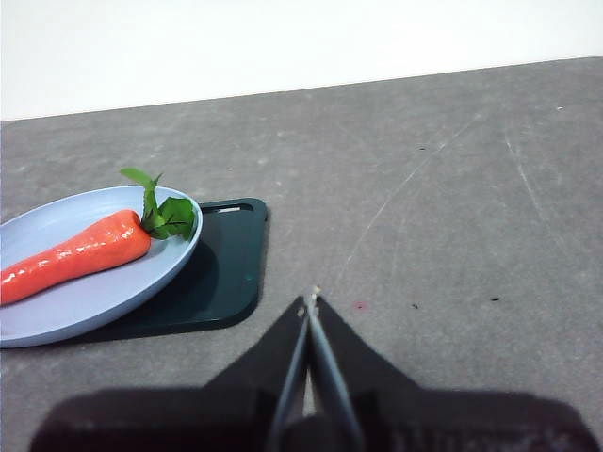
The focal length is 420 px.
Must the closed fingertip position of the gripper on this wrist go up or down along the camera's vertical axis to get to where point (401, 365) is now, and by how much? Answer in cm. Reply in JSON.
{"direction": "down", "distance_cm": 5.2}

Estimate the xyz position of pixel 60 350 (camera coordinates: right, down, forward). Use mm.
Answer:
(-167, 85, 287)

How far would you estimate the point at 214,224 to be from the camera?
0.389 m

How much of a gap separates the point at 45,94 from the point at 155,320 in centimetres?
63.2

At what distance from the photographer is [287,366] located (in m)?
0.086

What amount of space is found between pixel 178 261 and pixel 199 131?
0.353 m

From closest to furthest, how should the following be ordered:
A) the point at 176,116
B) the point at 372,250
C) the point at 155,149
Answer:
the point at 372,250, the point at 155,149, the point at 176,116

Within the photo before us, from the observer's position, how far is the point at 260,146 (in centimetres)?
53.7

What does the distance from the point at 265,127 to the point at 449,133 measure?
244 millimetres

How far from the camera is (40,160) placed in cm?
57.9

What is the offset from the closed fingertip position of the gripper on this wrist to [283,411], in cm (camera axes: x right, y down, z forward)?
(-0.6, 0.6, -4.2)

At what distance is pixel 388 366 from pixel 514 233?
0.286 meters

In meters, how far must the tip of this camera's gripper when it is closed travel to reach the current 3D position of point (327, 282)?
0.190

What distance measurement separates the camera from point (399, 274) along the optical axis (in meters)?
0.310

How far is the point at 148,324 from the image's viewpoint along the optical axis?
0.289m

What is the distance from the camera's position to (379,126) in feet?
1.792

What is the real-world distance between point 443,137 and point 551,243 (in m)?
0.213

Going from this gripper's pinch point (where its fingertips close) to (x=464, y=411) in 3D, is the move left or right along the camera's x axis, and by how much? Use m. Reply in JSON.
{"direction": "right", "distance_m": 0.019}

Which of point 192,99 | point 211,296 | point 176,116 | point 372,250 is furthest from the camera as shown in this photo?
point 192,99

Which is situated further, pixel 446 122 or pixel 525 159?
pixel 446 122

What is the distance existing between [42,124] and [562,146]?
0.761m

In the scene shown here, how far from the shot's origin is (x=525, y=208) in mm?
359

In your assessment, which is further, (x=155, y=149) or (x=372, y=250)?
(x=155, y=149)

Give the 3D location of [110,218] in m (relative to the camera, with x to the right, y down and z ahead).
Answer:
(-0.157, -0.005, 0.337)

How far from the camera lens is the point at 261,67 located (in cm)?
70.7

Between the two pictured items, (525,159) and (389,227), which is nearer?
(389,227)

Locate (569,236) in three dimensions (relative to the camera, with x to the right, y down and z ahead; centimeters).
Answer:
(19.7, 0.9, 32.3)
